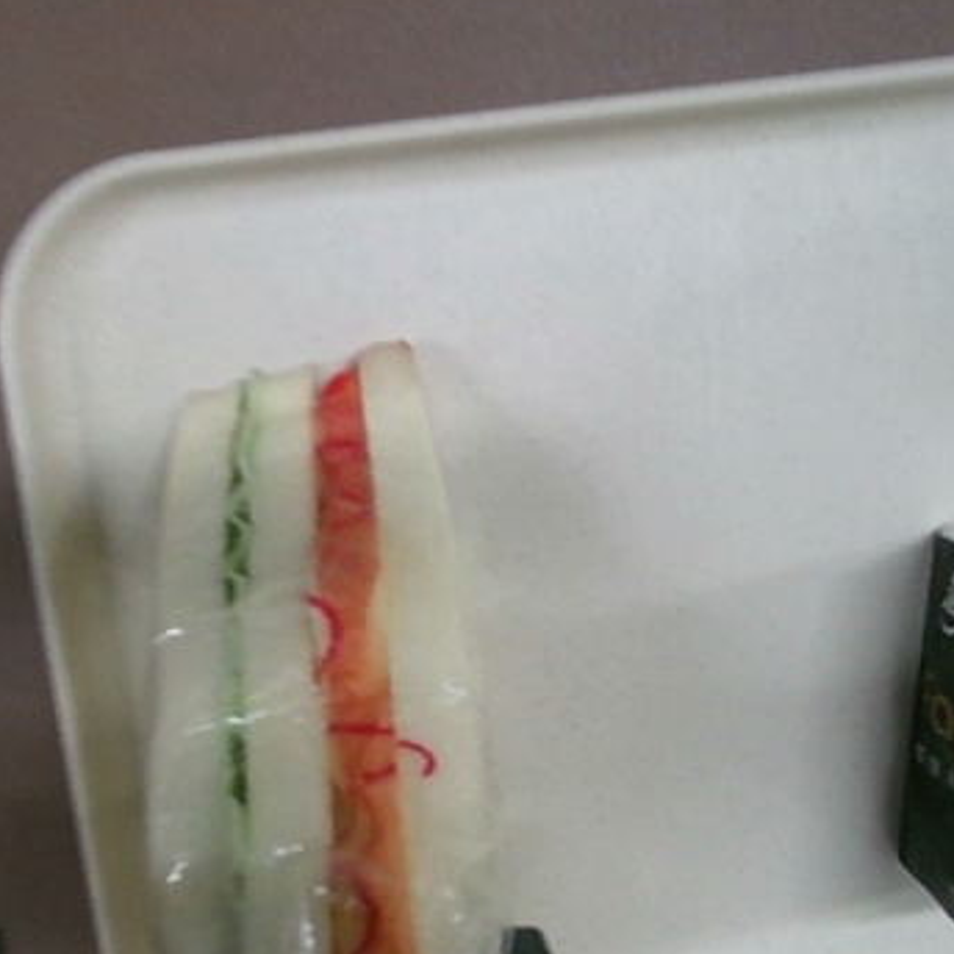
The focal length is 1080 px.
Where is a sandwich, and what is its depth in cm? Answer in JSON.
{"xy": [317, 769], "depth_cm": 16.0}
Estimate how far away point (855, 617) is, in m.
0.226
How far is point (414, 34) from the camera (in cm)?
21.1
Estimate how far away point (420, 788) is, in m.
0.159
